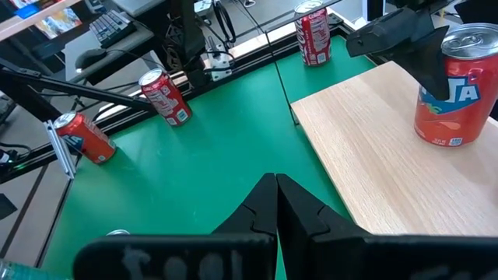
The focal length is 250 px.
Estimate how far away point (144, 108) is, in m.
0.638
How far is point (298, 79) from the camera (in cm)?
54.8
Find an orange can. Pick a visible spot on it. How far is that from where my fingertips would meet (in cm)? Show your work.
Where the fingertips would meet: pixel (275, 184), depth: about 10.9 cm
Orange can: pixel (454, 87), depth: about 23.4 cm
Ahead = object depth - fingertip depth = 23.4 - 10.9 = 12.5 cm
Right of the fingertips: about 18.0 cm
Down from the fingertips: about -7.0 cm
Straight-line distance = sqrt(ahead^2 + right^2 + down^2) = sqrt(12.5^2 + 18.0^2 + (-7.0)^2) = 23.0 cm
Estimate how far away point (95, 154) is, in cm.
56.4
